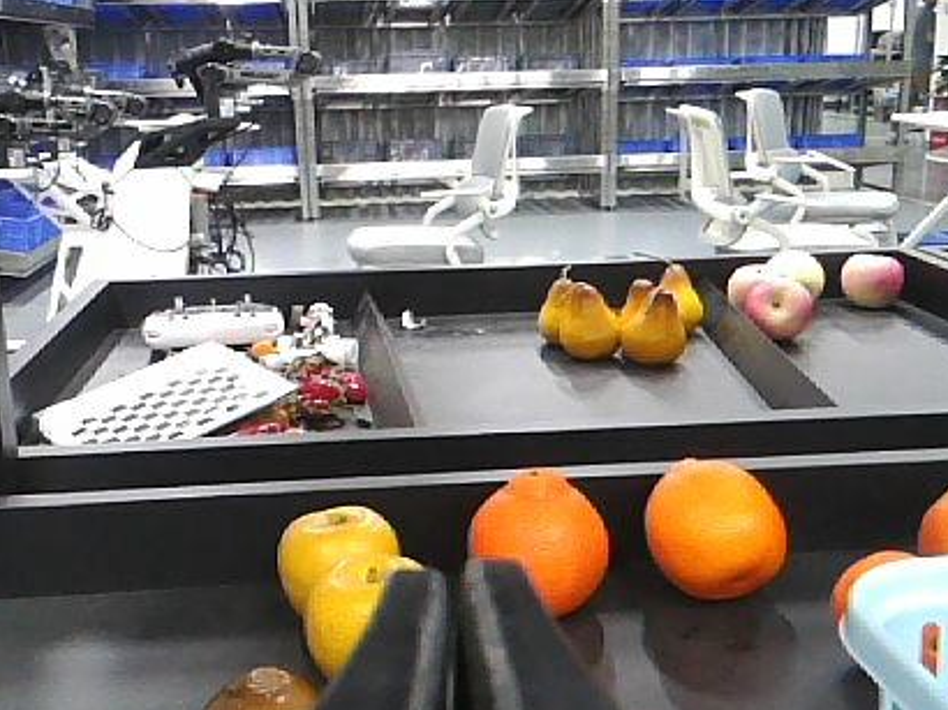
(1) The orange @ [713, 521]: how wide?
Solution: Close to 0.089 meters.
(2) Can you tell how far the orange @ [713, 521] is from the camera?
Solution: Roughly 0.738 meters.
